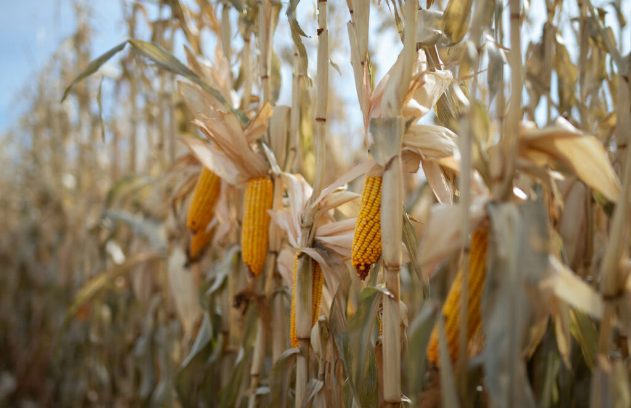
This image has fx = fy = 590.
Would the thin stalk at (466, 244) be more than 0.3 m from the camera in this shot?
Yes.
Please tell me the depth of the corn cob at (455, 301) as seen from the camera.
0.808 m.
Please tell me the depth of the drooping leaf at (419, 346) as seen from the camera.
0.766 m.
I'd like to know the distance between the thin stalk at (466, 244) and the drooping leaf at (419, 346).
0.150 m.
